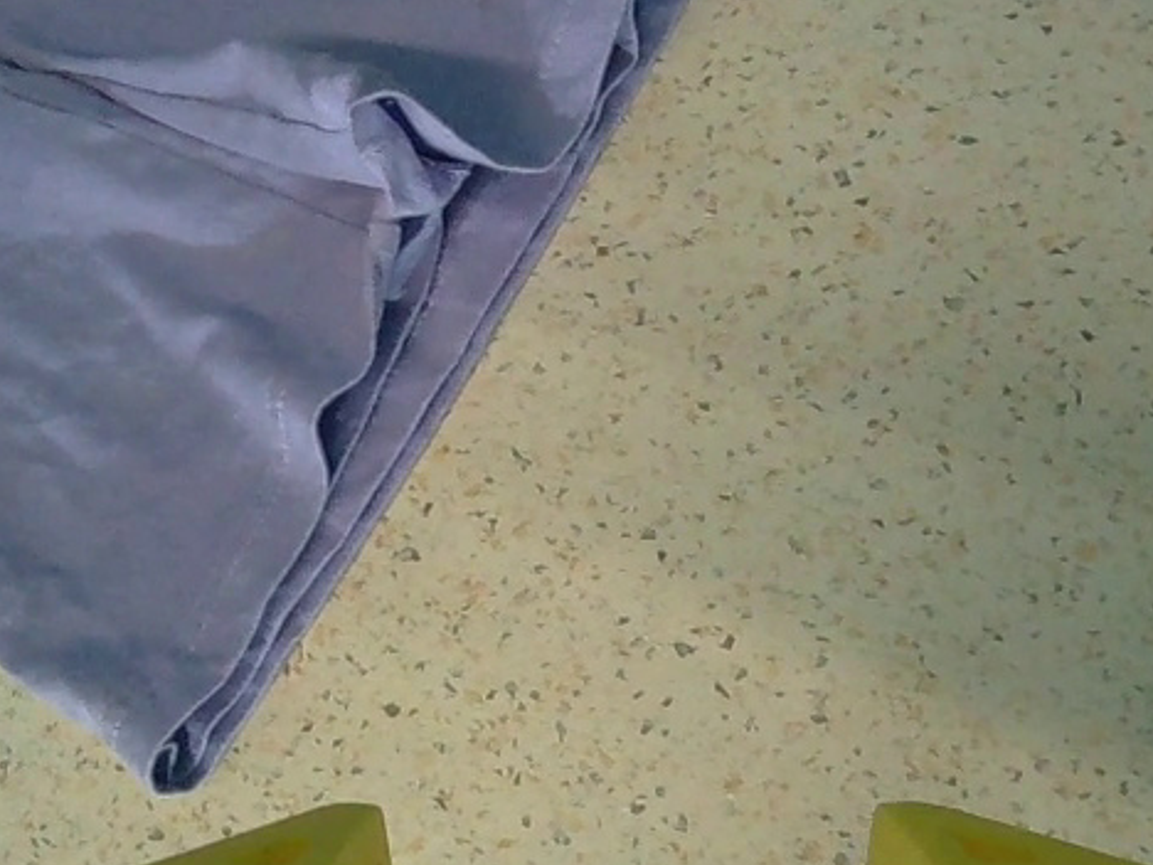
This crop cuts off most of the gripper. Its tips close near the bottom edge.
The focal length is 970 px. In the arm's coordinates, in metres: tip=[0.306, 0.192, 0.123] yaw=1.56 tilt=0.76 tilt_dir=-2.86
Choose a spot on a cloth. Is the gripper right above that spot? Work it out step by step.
Cloth: at (200, 181)
Where the gripper would land: (772, 799)
Gap right in the picture ≈ -0.154 m
Gap up in the picture ≈ 0.168 m
Picture right, in the arm's axes = (cos(yaw), sin(yaw)) = (cos(1.56), sin(1.56)) = (0.011, 1.000)
Picture up, in the arm's axes = (-sin(yaw), cos(yaw)) = (-1.000, 0.011)
Move = gap right * picture right + gap up * picture up = -0.154 * (0.011, 1.000) + 0.168 * (-1.000, 0.011) = (-0.170, -0.152) m
New position = tip + move = (0.306, 0.192) + (-0.170, -0.152) = (0.136, 0.040) m
Length of the move = sqrt((-0.170)^2 + (-0.152)^2) = 0.228 m
Lined up (within 0.02 m)? 0.228 >= 0.02, so no
